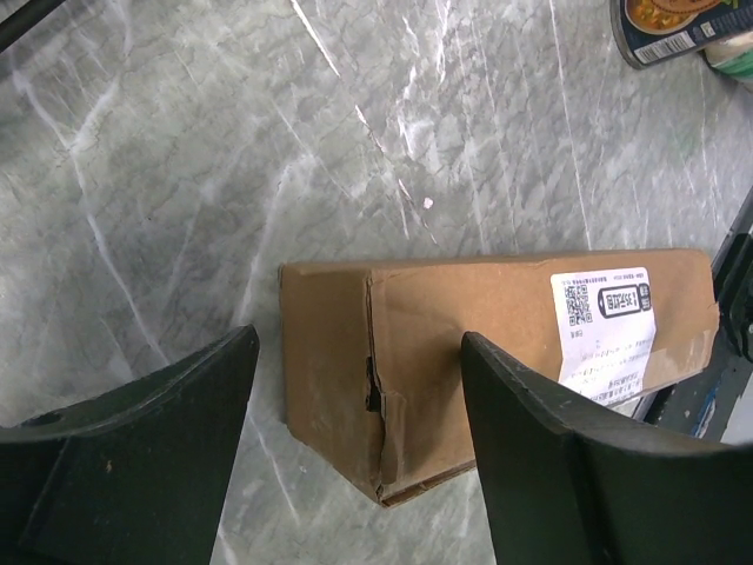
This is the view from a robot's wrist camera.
Which way, closer to the camera or farther from it, must the can located at x=654, y=30 be carried to arrive at the brown cardboard located at x=370, y=328?
Closer
Would the can located at x=654, y=30 have to shift to the right or to the left to be centred horizontally in the shot?
Left
Against the brown cardboard located at x=370, y=328, is the can located at x=654, y=30 positioned right or left in this shot?
Right
which way does the brown cardboard located at x=370, y=328 move in the image to get to the can located at x=654, y=30, up or down?
Up
